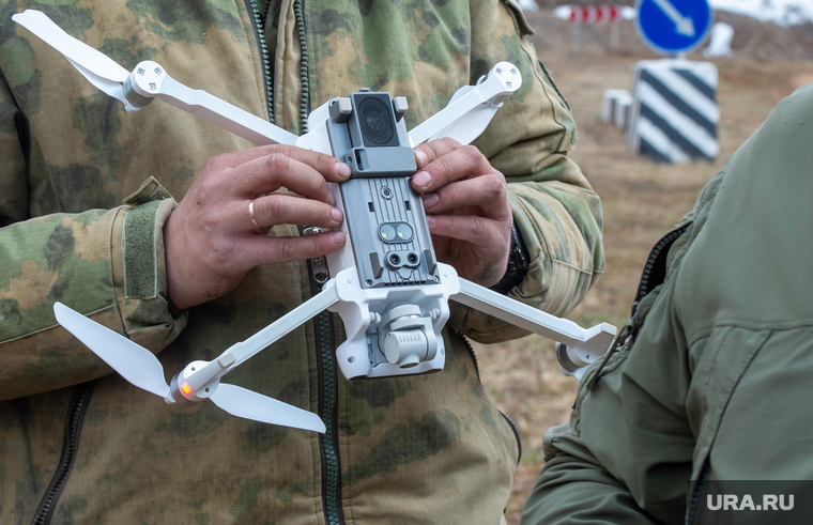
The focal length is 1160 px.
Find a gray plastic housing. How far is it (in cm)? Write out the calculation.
Pixel: (381, 194)
Edge pixels: (357, 93), (402, 283)
Span in the image = √((402 − 357)² + (283 − 93)²) = 195 px
Physical span ≈ 14.2 cm
Depth = focal length × physical span / span in the image = 1160 × 14.2 / 195 = 84.5 cm
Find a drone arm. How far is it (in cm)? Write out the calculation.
Pixel: (204, 105)
Edge pixels: (132, 73), (294, 143)
Span in the image = √((294 − 132)² + (143 − 73)²) = 176 px
Physical span ≈ 12.9 cm
Depth = focal length × physical span / span in the image = 1160 × 12.9 / 176 = 85.0 cm
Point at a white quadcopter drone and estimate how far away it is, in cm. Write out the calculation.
Pixel: (371, 253)
Edge pixels: (16, 18), (611, 339)
Span in the image = √((611 − 16)² + (339 − 18)²) = 676 px
Physical span ≈ 48.6 cm
Depth = focal length × physical span / span in the image = 1160 × 48.6 / 676 = 83.4 cm
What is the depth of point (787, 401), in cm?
70.0
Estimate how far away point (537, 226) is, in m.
0.992
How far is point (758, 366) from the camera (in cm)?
71.1
